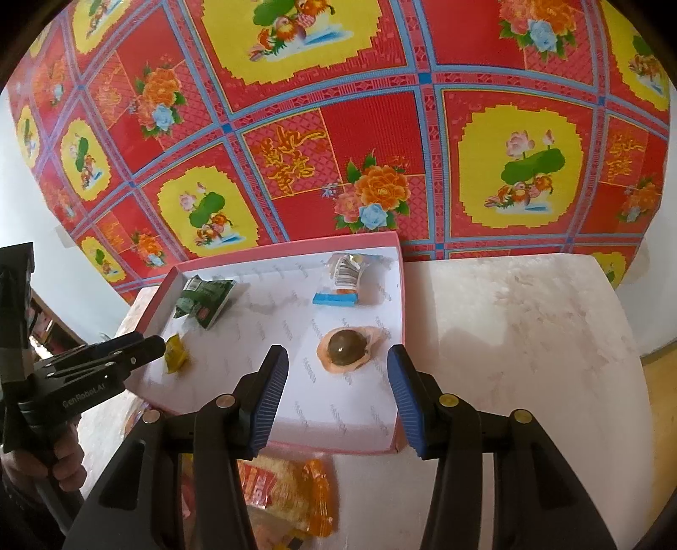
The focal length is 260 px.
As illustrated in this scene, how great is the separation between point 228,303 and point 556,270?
1.080ft

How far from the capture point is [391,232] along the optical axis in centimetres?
21.6

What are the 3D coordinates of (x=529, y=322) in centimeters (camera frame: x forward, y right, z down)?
(15.7, 14.4, 2.9)

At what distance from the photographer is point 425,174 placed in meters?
0.176

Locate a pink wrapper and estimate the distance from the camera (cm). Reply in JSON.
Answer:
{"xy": [345, 348], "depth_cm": 17.5}

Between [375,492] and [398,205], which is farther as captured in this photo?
[398,205]

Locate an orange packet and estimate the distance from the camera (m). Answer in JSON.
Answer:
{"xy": [292, 495], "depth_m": 0.111}

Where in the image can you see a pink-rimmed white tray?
(400, 296)

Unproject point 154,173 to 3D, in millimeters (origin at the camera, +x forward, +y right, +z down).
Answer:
(196, -186, -111)

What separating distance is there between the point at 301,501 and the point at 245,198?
0.777 feet

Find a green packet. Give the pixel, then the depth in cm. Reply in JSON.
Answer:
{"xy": [205, 300], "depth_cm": 23.5}

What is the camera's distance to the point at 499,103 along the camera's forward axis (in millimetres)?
118

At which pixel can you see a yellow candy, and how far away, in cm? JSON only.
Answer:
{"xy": [174, 352], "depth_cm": 21.0}

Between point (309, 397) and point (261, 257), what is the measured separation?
0.155m

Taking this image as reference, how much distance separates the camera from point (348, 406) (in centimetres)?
16.0

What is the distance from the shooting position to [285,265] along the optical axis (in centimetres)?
26.5

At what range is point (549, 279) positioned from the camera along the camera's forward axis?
0.173m

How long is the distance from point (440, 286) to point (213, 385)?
21.3 centimetres

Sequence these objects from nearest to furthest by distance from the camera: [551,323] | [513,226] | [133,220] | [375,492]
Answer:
1. [375,492]
2. [551,323]
3. [513,226]
4. [133,220]

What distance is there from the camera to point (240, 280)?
279 millimetres

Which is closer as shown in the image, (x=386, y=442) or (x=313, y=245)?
(x=386, y=442)

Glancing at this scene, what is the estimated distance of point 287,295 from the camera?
9.61 inches
